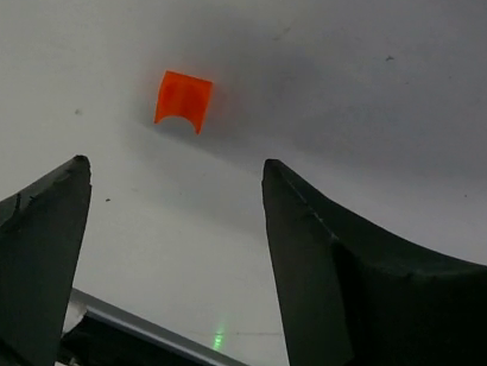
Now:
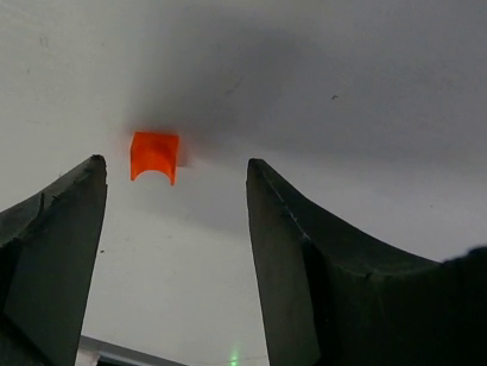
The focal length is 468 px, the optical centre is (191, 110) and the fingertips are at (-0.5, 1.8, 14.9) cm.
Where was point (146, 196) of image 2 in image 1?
[161, 153]
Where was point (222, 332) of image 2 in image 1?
[215, 305]
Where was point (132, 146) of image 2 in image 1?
[161, 85]
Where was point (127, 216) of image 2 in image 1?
[140, 165]
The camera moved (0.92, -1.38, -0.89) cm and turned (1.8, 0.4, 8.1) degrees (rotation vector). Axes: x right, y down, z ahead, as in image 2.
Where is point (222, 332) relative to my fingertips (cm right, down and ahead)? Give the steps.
In image 1: (215, 305)
Lens distortion: small
With the camera's turn undone = (215, 305) rotated by (-1.8, -0.4, -8.1) degrees = (241, 317)
Parallax in x = 241 - 222 = 19 px
Pixels from centre = 241 - 191 = 50 px
Depth = (focal length · move right - pixels from centre · move ahead) / parallax = (468 · 0.92 - 50 · (-0.89)) / 19 = (430.56 - (-44.5)) / 19 = 475.06 / 19 = 25.0 cm
Right of the camera = (x - centre x) · depth / focal length = (222 - 191) · 25.0 / 468 = 1.7 cm
Down from the camera = (y - centre y) · depth / focal length = (332 - 110) · 25.0 / 468 = 11.9 cm
From the fingertips = (right, down, depth) - fingertips = (1.7, 11.9, 25.0) - (-0.5, 1.8, 14.9) = (2.2, 10.1, 10.1) cm
Would closing now pinch that exact spot? no
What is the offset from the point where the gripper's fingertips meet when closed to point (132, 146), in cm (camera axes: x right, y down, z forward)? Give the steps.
In image 1: (161, 85)
Lens distortion: small
With the camera's turn undone = (161, 85) rotated by (-1.8, -0.4, -8.1) degrees = (156, 104)
Parallax in y = 104 - 146 = -42 px
Pixels from centre = 104 - 110 = -6 px
Depth = (focal length · move down - pixels from centre · move ahead) / parallax = (468 · (-1.38) - (-6) · (-0.89)) / (-42) = (-645.84 - 5.34) / (-42) = -651.18 / (-42) = 15.5 cm
Right of the camera = (x - centre x) · depth / focal length = (132 - 191) · 15.5 / 468 = -2.0 cm
Down from the camera = (y - centre y) · depth / focal length = (146 - 110) · 15.5 / 468 = 1.2 cm
From the fingertips = (right, down, depth) - fingertips = (-2.0, 1.2, 15.5) - (-0.5, 1.8, 14.9) = (-1.5, -0.6, 0.6) cm
Would closing now pinch that exact spot? maybe
